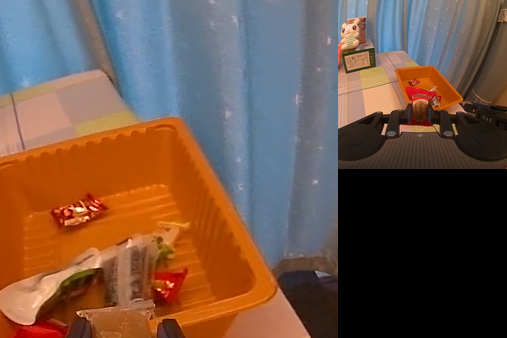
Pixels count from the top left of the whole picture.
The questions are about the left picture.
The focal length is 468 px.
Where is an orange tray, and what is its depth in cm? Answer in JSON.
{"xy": [225, 218], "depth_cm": 34.8}
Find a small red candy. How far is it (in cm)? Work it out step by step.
Pixel: (79, 210)
Opposite edges: (56, 221), (101, 202)
Apparent span = √((101 − 56)² + (221 − 202)²) = 49 px
Actual span ≈ 5.2 cm
Distance = focal length × actual span ÷ apparent span = 468 × 5.2 ÷ 49 = 49.7 cm
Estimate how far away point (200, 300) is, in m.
0.372
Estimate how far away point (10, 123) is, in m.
0.719
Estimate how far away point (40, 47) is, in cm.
91.2
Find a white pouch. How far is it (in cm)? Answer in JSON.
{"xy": [44, 293], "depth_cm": 35.5}
